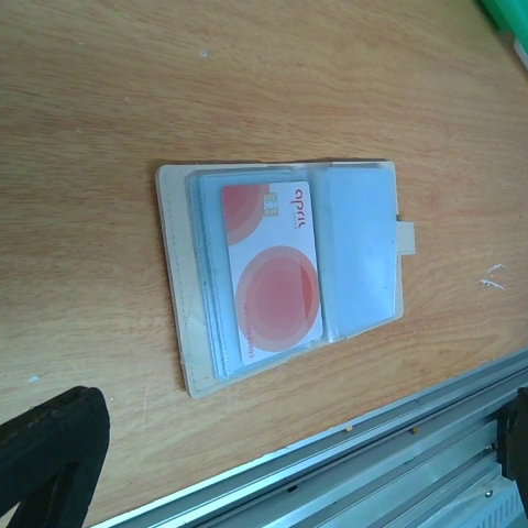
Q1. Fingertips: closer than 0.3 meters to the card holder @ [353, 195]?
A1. yes

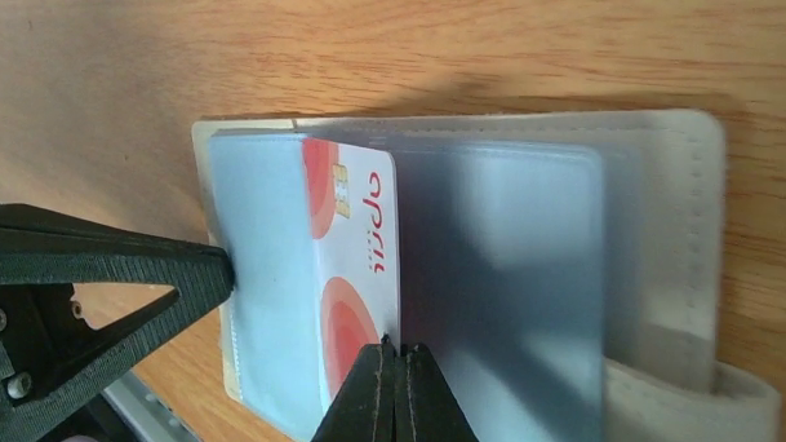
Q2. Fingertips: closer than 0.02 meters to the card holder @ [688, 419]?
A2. no

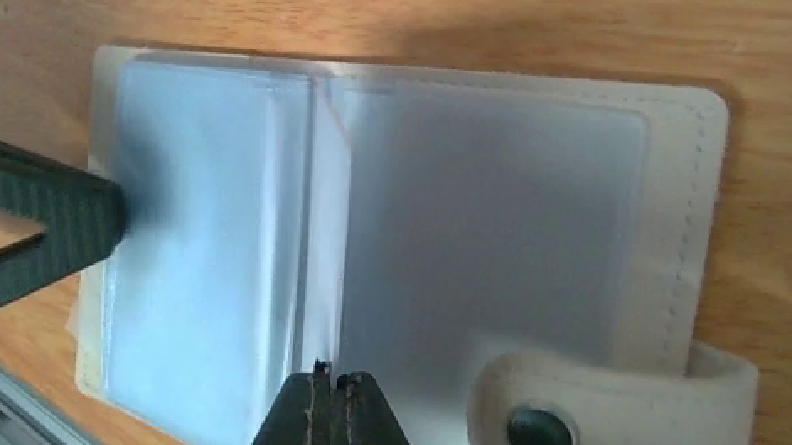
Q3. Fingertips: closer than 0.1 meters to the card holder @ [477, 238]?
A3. yes

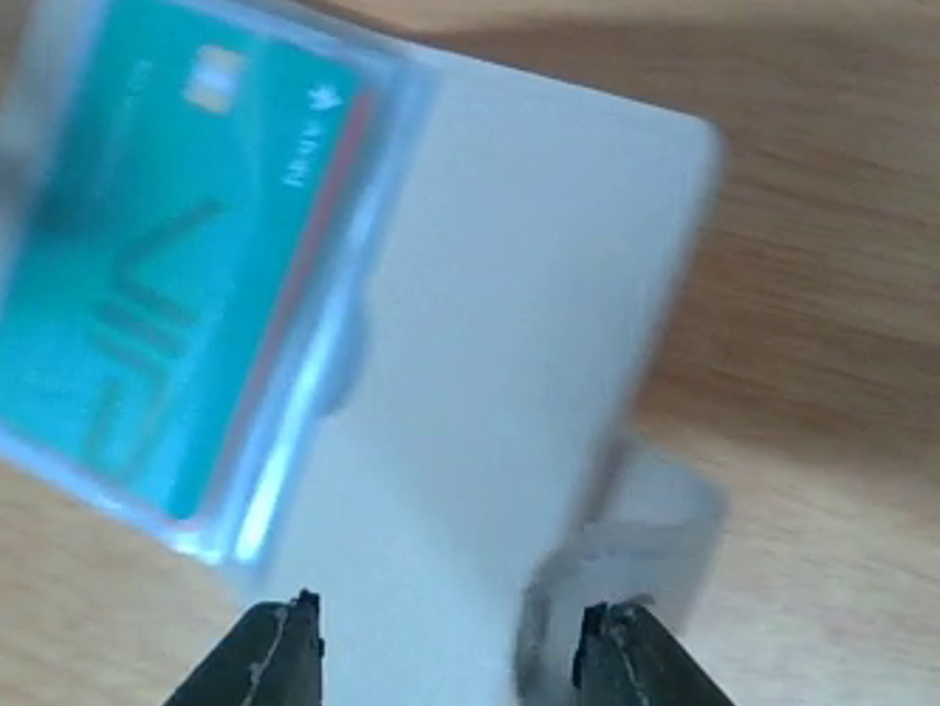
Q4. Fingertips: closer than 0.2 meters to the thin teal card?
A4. yes

